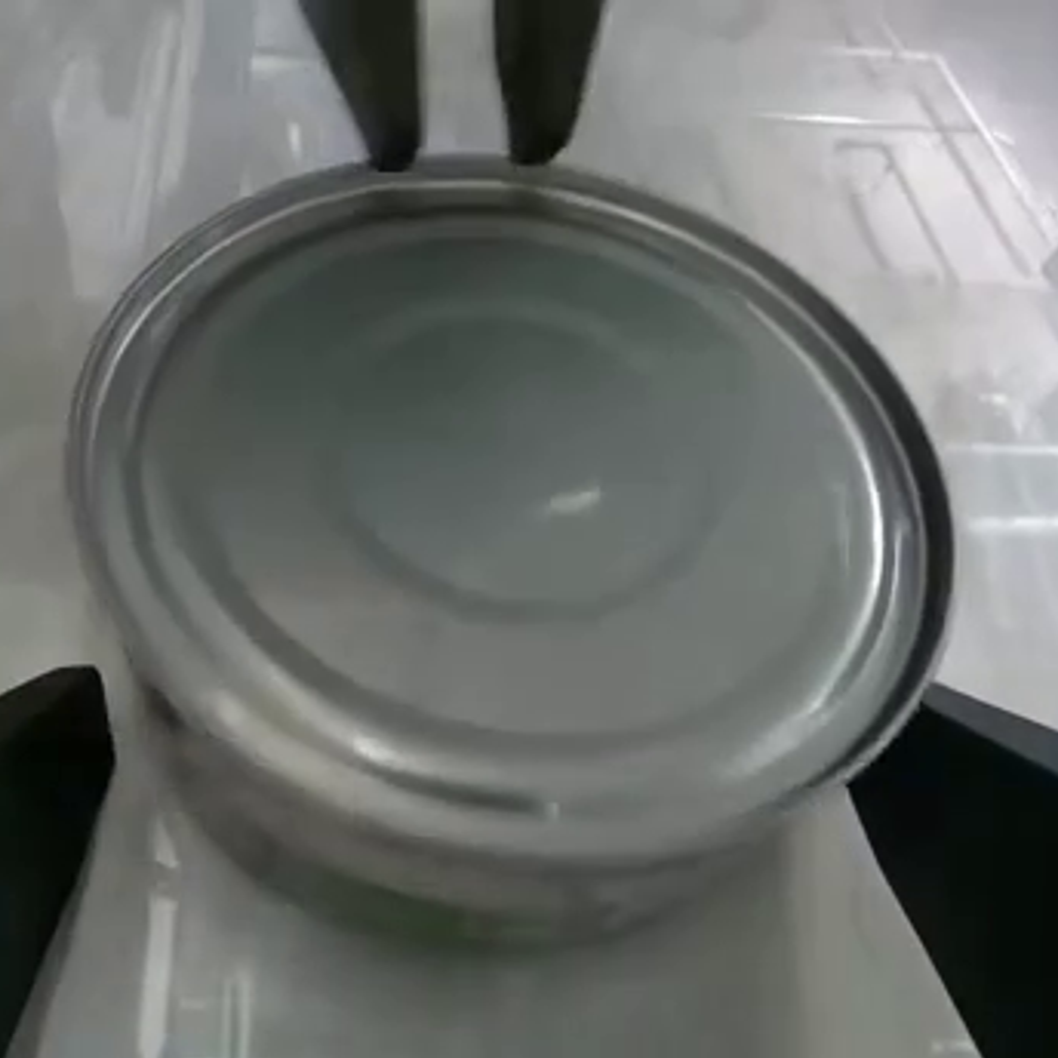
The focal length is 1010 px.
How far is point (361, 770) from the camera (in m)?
0.080
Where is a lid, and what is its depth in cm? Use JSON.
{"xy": [509, 487], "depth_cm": 9.4}
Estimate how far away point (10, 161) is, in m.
0.172
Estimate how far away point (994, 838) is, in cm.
8.3
